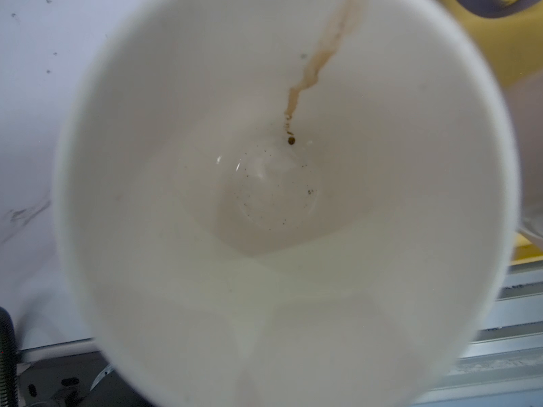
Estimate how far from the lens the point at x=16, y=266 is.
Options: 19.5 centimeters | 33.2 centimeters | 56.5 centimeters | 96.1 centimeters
19.5 centimeters
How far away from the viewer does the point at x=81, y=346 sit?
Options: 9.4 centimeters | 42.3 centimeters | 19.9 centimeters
19.9 centimeters
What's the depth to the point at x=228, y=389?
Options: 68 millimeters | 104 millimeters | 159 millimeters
68 millimeters
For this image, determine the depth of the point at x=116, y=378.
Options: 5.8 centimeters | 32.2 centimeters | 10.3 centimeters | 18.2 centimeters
18.2 centimeters
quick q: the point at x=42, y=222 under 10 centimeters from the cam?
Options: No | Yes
No
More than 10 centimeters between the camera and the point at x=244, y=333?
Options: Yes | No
No
